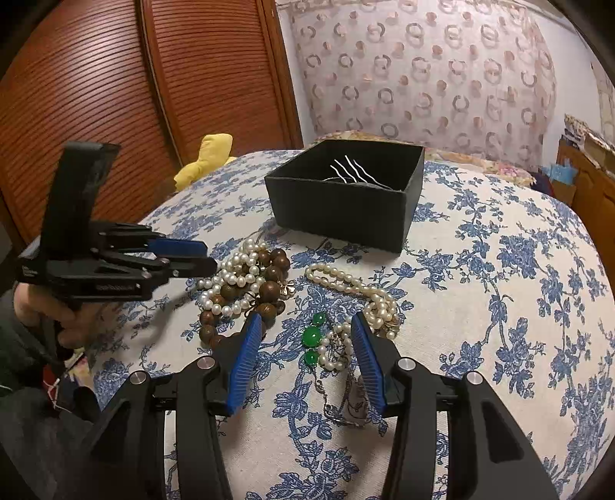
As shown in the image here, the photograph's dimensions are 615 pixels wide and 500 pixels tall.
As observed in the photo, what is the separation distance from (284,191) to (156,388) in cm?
18.1

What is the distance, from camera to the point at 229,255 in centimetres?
22.4

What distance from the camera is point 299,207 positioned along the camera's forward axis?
0.210m

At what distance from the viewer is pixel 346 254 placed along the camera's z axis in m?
0.197

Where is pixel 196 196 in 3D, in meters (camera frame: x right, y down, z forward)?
(-0.191, -0.110, 0.369)

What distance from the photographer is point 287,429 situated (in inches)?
4.06

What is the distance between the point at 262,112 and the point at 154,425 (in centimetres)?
134.6

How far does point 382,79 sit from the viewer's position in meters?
1.493

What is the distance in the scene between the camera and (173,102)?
2.174ft

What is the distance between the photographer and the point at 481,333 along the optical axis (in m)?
0.118

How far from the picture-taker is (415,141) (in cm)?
173.4

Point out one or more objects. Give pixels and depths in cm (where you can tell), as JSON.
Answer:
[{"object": "thin chain", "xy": [338, 404]}, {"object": "green stones", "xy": [312, 337], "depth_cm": 14.2}]

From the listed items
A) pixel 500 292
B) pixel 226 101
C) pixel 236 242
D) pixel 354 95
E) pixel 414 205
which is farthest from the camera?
pixel 354 95

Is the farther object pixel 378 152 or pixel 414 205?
pixel 378 152

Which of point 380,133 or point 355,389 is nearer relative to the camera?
point 355,389

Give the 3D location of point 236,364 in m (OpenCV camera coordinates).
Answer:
(-0.026, 0.039, 0.080)

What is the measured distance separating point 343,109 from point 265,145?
3.860 ft

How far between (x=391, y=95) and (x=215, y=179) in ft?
6.251
